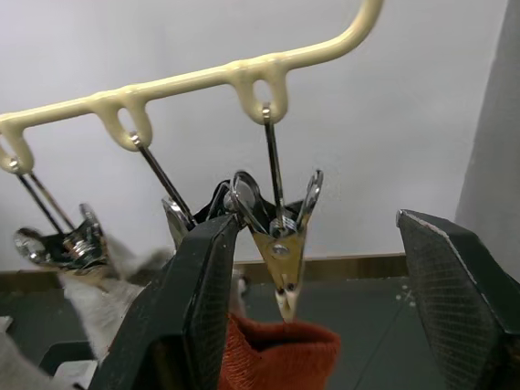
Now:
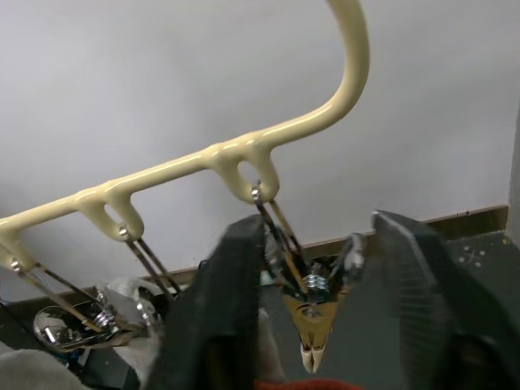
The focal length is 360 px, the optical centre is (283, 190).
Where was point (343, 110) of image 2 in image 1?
moved
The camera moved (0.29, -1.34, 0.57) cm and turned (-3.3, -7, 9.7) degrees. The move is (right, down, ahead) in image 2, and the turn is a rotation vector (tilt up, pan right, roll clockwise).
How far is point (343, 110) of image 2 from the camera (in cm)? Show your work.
In image 1: it moved, so can't triangulate
Depth ≈ 13.1 cm
